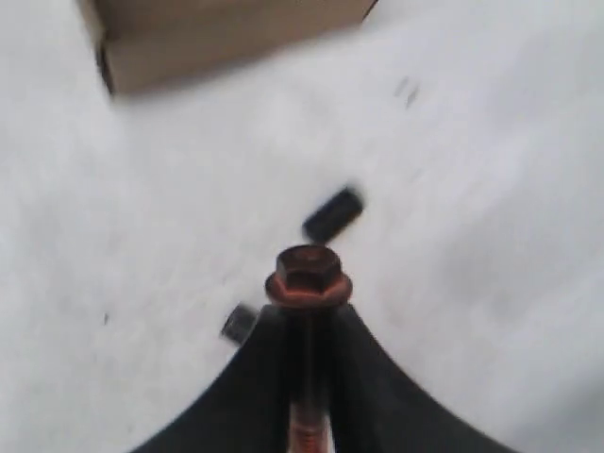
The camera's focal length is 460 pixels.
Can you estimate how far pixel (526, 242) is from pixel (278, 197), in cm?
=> 18.8 cm
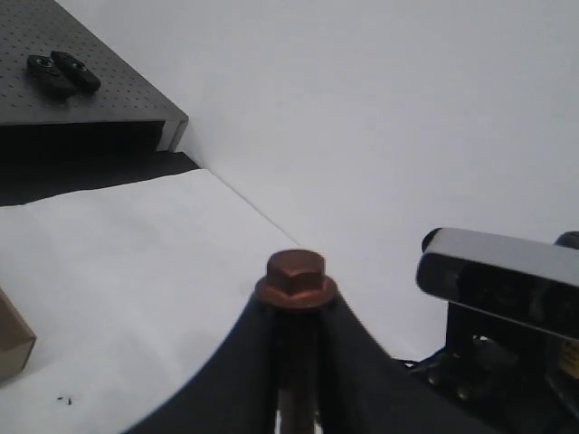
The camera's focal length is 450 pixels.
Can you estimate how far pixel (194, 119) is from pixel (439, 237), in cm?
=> 71.5 cm
